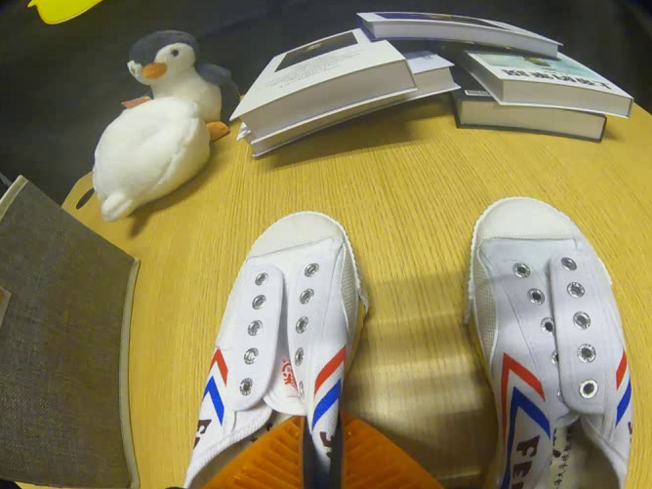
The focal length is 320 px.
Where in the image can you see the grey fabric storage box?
[40,366]

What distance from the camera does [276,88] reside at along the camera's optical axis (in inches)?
11.14

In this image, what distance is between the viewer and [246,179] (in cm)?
35.1

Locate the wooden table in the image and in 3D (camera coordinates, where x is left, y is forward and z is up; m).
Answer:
[430,190], at (-0.086, 0.254, 0.053)

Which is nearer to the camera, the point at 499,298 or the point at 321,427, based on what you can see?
the point at 321,427

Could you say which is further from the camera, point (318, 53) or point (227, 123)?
point (227, 123)

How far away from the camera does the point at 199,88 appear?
1.275 feet

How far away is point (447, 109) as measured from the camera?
32.8 cm

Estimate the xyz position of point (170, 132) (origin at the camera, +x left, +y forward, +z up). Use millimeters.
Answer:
(172, 313, 152)

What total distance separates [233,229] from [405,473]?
0.896 ft

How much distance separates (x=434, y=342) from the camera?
0.578ft

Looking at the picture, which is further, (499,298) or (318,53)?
(318,53)

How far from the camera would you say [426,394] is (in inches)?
6.18

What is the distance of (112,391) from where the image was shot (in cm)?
20.4

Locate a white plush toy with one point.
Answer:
[147,153]

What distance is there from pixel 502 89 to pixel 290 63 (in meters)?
0.25

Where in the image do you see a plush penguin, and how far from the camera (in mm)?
[172, 68], 340 mm

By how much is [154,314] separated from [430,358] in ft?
0.81

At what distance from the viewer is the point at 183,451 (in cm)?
17.4

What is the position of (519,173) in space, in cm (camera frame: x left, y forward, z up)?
(-16.6, 23.6, 7.7)

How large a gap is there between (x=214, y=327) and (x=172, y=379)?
63mm
